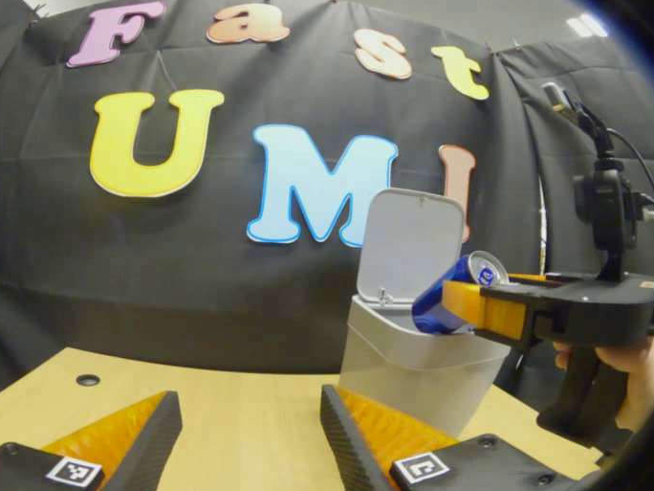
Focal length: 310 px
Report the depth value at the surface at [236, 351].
Roughly 72.4 cm.
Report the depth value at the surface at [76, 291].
Roughly 56.2 cm.
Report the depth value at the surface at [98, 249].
Roughly 58.0 cm.
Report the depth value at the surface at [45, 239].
Roughly 52.0 cm.
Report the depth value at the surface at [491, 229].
Roughly 96.4 cm.
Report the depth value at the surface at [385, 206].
Roughly 50.7 cm.
